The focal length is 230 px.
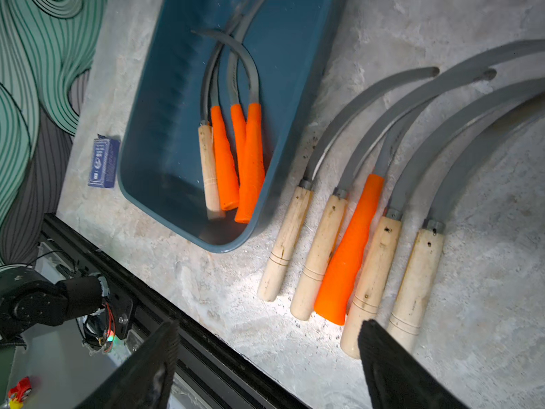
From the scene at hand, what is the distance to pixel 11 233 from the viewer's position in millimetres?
510

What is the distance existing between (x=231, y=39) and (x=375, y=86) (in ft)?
0.715

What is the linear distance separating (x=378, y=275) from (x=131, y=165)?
349mm

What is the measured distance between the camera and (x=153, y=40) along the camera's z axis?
316 millimetres

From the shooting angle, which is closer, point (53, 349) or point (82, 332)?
point (82, 332)

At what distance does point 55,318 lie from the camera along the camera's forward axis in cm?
33.1

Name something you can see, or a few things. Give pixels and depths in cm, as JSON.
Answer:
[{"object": "orange handle", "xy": [348, 255], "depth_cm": 23.2}]

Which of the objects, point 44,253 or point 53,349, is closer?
point 53,349

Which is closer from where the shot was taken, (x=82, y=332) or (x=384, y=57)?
(x=384, y=57)

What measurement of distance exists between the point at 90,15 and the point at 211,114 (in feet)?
1.656

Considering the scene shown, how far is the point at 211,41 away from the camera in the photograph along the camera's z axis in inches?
14.24

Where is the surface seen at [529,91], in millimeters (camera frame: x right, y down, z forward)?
(213, -88, 197)

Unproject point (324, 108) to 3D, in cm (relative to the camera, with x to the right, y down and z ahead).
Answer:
(6.0, -10.4, 26.9)

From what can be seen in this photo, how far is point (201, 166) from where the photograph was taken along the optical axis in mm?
347

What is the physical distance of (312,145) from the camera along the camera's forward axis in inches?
10.72

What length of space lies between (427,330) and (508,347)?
53 millimetres

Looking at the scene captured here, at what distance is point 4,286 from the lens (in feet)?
0.972

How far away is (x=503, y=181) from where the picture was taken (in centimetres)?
20.1
